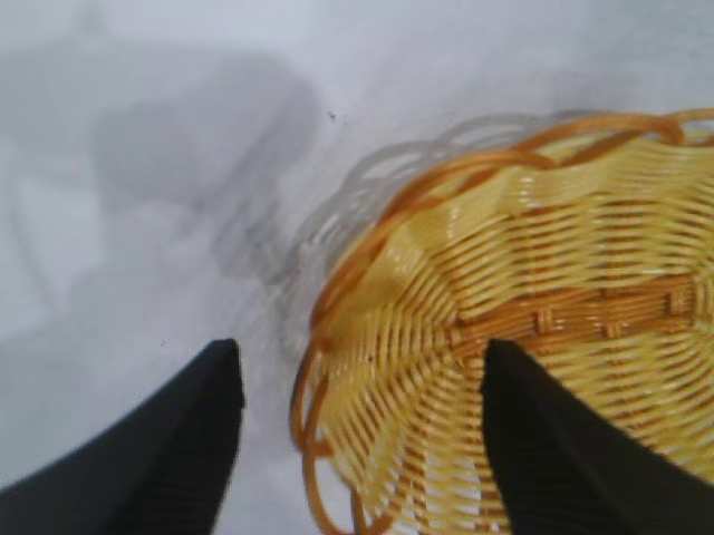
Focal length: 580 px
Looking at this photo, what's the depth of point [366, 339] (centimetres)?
15.1 centimetres.
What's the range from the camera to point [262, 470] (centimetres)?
18.8 centimetres.
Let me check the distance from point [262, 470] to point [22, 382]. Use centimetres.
7.7 centimetres.
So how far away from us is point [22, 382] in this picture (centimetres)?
17.3 centimetres.
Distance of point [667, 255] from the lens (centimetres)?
16.8 centimetres.
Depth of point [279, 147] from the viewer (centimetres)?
17.1 centimetres.
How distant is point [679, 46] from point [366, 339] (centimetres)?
12.7 centimetres.
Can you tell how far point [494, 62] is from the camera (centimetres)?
17.2 centimetres.
